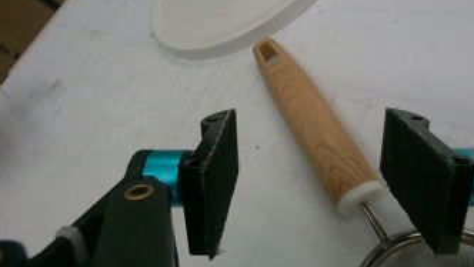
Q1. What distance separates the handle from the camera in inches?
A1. 5.0 inches

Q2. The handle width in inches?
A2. 0.8 inches

